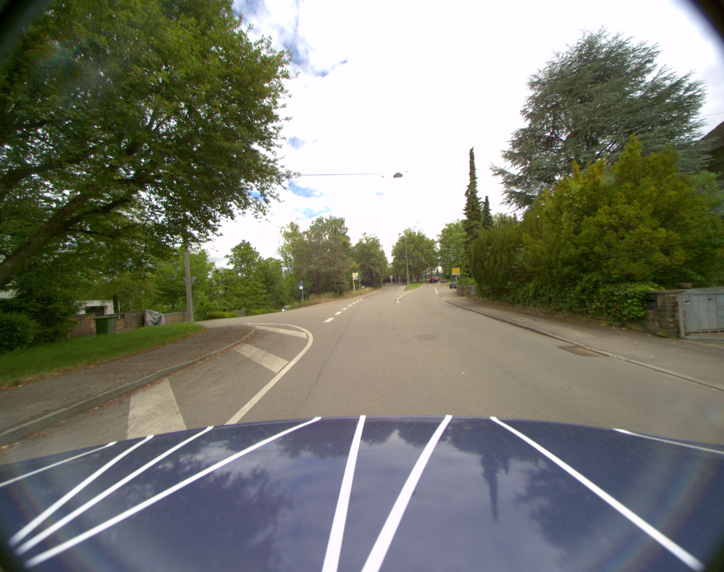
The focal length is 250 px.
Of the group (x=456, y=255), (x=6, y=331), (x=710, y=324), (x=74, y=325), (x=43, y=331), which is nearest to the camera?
(x=710, y=324)

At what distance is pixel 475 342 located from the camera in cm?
840

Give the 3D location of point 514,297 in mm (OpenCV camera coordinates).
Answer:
(7247, 426, 12160)

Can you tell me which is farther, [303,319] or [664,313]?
[303,319]

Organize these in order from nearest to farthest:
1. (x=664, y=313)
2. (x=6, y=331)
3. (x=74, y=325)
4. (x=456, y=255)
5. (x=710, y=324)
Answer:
(x=664, y=313) < (x=710, y=324) < (x=6, y=331) < (x=74, y=325) < (x=456, y=255)

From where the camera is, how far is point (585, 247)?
7.27m

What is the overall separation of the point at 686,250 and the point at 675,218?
1.05 metres

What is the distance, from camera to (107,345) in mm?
9492

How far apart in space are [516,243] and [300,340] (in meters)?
10.7

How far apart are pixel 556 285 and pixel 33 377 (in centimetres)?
1399

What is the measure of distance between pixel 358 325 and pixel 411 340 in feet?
8.08

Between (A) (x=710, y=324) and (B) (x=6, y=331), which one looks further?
(B) (x=6, y=331)

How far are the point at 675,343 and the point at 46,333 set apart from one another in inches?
808

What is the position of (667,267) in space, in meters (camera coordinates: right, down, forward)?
(8.22, -0.57, 6.88)

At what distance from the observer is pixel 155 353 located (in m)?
7.09

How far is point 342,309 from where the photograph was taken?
59.2 ft

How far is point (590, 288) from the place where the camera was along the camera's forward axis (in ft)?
25.3

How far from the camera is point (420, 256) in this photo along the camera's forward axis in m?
76.2

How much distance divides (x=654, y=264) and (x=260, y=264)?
206ft

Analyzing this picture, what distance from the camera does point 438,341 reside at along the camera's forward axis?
8406 mm

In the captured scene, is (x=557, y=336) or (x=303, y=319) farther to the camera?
(x=303, y=319)

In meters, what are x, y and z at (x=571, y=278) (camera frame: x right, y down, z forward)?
(7.13, -0.37, 8.72)

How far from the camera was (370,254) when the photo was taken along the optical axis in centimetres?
5429
